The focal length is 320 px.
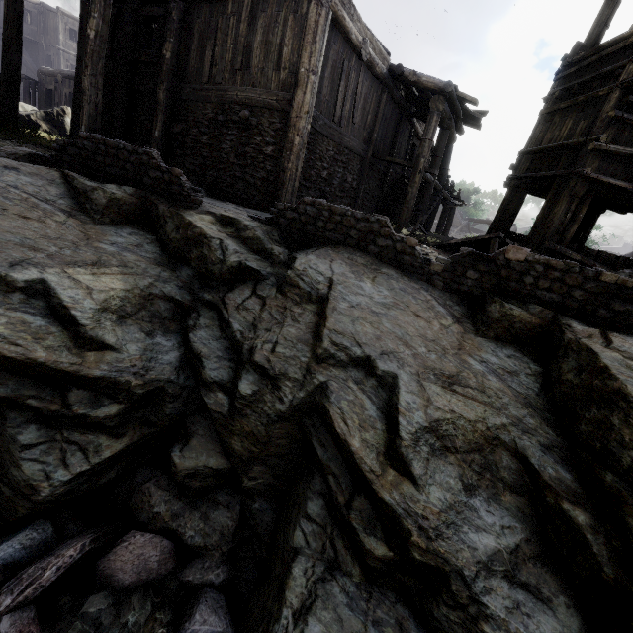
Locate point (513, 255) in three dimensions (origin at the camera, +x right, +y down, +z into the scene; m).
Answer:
(3.17, -0.98, 5.09)

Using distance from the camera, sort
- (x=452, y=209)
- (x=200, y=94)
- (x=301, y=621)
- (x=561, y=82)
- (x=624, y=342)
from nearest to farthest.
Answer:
1. (x=301, y=621)
2. (x=624, y=342)
3. (x=200, y=94)
4. (x=561, y=82)
5. (x=452, y=209)

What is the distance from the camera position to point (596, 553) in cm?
332

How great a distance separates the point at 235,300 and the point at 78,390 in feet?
8.55

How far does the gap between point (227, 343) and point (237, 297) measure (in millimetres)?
860

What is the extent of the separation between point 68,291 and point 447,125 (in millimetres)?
13880

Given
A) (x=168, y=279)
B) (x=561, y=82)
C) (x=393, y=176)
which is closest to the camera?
(x=168, y=279)

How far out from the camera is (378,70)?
10641 millimetres

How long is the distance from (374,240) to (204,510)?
536cm

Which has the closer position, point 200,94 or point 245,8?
point 245,8

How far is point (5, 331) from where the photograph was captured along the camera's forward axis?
154 inches

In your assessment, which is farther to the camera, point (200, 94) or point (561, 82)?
point (561, 82)

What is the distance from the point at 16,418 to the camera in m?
4.15

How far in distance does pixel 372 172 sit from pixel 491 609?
13.5m

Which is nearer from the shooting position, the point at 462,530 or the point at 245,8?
the point at 462,530

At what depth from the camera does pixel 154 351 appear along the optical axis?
5105mm

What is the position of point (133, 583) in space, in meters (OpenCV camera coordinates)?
(-2.41, 3.50, 4.15)

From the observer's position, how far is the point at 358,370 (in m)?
4.55

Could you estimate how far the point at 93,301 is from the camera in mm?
4555

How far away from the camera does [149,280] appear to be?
557cm

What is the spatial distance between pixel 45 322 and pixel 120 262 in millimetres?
1513

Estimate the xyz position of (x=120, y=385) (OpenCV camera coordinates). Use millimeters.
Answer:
(-2828, 990, 4559)

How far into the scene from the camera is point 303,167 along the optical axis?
29.5ft
